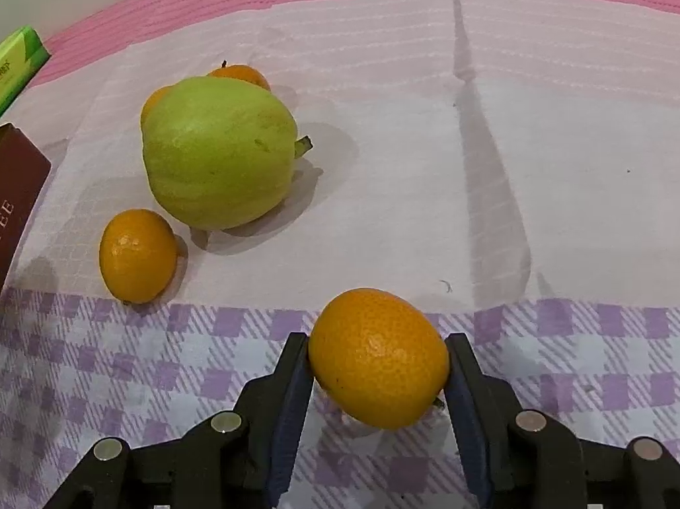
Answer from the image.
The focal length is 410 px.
Viewing this image upside down (turned, not mirrored), which side of the small orange at pixel x=379, y=358 is the green guava on, left or right? right
If you average the pixel positions of the green guava and the small orange at pixel x=379, y=358, is the result to the right or left of the green guava? right
